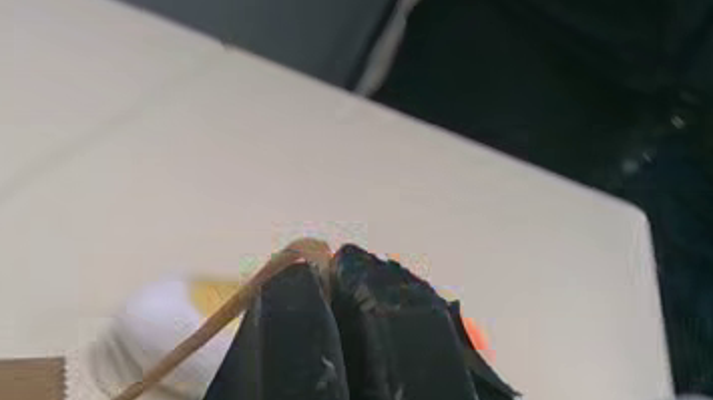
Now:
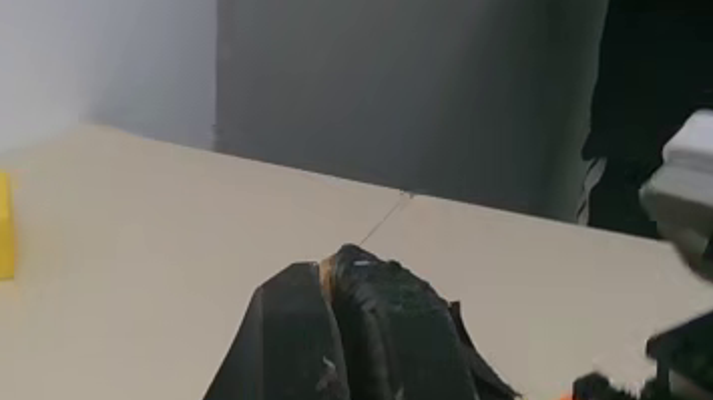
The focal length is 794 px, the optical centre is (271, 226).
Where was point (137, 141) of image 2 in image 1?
out of view
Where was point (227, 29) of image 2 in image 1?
out of view
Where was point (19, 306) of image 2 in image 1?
out of view
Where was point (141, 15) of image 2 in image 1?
out of view
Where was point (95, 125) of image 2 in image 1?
out of view
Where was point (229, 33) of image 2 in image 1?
out of view
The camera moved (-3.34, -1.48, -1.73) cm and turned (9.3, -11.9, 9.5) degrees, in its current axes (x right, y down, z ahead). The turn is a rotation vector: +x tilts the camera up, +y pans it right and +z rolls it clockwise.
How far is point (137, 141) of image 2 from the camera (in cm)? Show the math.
In image 1: out of view, so can't triangulate
Depth by eye ≈ 84.3 cm
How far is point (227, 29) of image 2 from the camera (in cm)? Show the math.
In image 1: out of view, so can't triangulate
Depth by eye ≈ 107.8 cm
